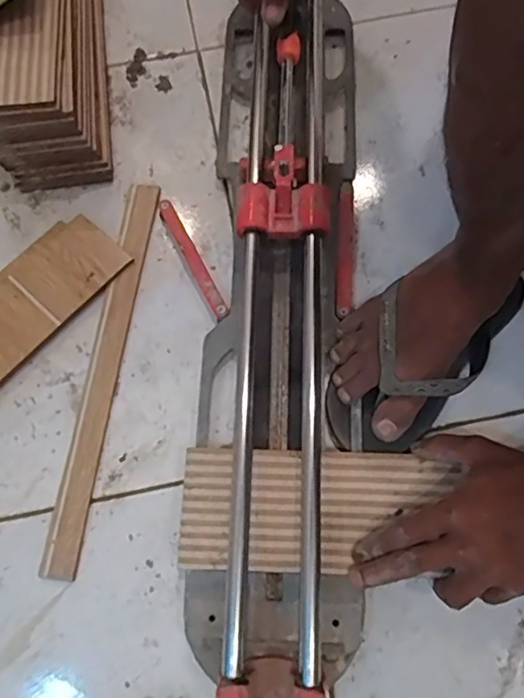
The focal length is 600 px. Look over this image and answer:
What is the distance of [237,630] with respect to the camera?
17.70 inches

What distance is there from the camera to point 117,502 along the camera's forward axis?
1.820ft

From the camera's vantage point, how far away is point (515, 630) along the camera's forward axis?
19.90 inches

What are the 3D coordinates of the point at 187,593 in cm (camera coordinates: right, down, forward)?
(-6.1, 20.1, 50.2)

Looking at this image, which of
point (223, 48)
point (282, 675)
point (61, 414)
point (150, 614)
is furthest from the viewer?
point (223, 48)

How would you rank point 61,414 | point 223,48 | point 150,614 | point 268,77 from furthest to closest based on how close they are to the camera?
1. point 223,48
2. point 268,77
3. point 61,414
4. point 150,614

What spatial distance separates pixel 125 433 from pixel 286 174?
0.934 feet

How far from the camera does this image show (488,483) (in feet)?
1.477

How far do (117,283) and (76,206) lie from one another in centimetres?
11.0

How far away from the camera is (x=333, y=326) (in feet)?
1.894

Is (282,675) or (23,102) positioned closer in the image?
(282,675)

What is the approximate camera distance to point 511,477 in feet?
1.464

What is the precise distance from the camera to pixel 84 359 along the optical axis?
0.597m

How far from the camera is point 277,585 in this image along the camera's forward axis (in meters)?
0.503

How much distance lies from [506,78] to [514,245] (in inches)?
8.83

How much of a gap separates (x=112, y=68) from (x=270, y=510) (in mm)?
544

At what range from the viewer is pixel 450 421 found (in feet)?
1.858

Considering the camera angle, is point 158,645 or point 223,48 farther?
point 223,48

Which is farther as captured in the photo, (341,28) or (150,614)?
(341,28)

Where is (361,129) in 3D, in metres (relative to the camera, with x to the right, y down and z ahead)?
(0.112, -0.248, 0.672)

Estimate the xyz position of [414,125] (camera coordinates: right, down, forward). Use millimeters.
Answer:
(171, -251, 667)

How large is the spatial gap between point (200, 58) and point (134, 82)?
0.084 m

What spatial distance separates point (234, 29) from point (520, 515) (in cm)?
61.3
